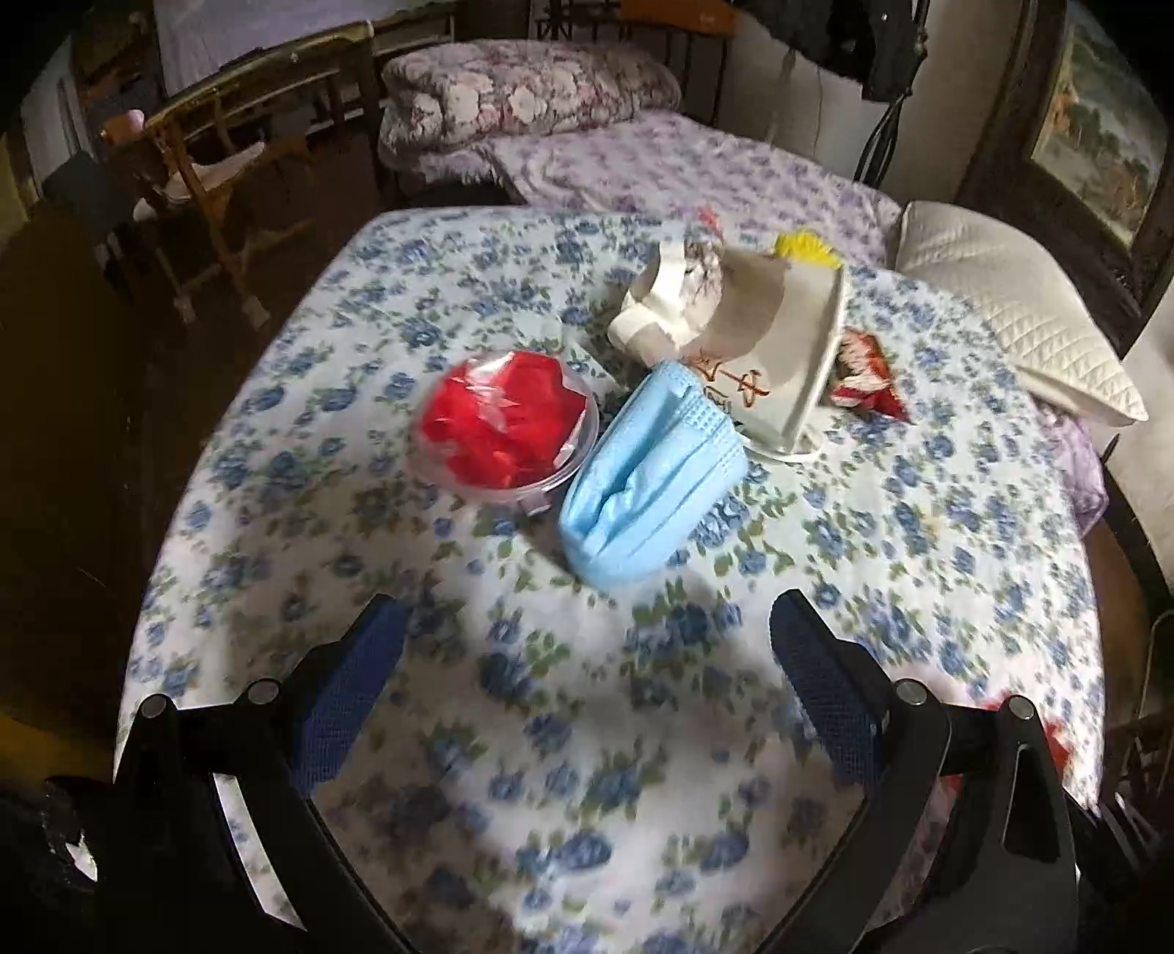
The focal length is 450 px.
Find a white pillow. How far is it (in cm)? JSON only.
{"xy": [931, 230], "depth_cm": 57.1}
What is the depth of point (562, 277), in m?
0.219
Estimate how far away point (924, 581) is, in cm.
13.7
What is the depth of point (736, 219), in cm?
55.8
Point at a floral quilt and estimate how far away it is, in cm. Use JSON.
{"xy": [572, 770], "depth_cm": 10.6}
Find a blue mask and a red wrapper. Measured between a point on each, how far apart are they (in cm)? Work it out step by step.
Blue mask: pixel (670, 455), depth ≈ 12.1 cm
Red wrapper: pixel (503, 419), depth ≈ 13.3 cm
Gap in the image plane ≈ 4.9 cm
Depth gap = 13.3 − 12.1 = 1.2 cm
Distance = √(gap in the image plane² + depth gap²) = √(4.9² + 1.2²) = 5.0 cm
